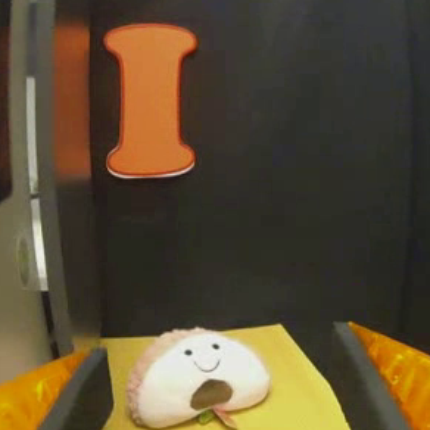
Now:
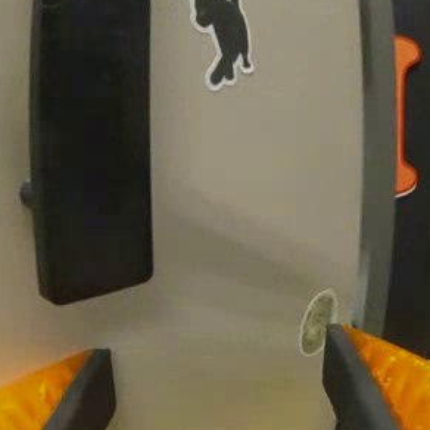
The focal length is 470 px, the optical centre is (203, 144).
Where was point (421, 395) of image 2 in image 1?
on the gripper
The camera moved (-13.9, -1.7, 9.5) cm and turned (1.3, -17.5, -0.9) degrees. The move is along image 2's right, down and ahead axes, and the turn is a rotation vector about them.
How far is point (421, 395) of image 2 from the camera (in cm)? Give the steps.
Same point in image 1: it moves with the camera, so can't triangulate
Estimated depth ≈ 9.2 cm
